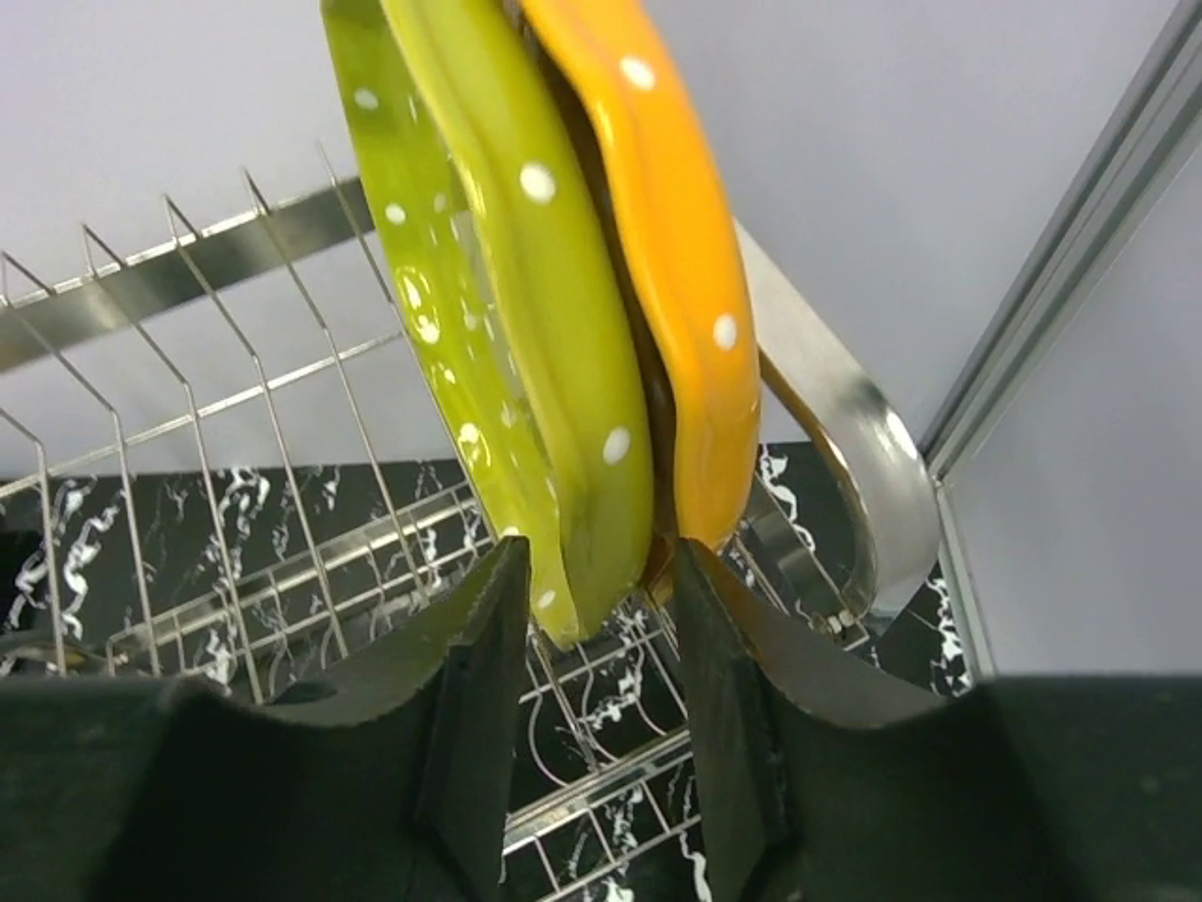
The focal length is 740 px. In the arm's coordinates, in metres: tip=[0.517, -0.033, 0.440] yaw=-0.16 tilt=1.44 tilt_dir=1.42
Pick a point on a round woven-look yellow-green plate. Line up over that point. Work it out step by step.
Round woven-look yellow-green plate: pixel (523, 348)
Spot straight below the gripper: (599, 554)
Error right in the picture ≈ -0.008 m
Error up in the picture ≈ 0.015 m
Picture right, in the arm's axes = (cos(yaw), sin(yaw)) = (cos(-0.16), sin(-0.16)) = (0.987, -0.159)
Picture up, in the arm's axes = (-sin(yaw), cos(yaw)) = (0.159, 0.987)
Move = error right * picture right + error up * picture up = -0.008 * (0.987, -0.159) + 0.015 * (0.159, 0.987) = (-0.006, 0.016) m
Target = tip + move = (0.517, -0.033) + (-0.006, 0.016) = (0.511, -0.017) m
Length of the move = sqrt((-0.006)^2 + 0.016^2) = 0.017 m
Lined up to begin with (within 0.02 m)? 0.017 < 0.02, so yes
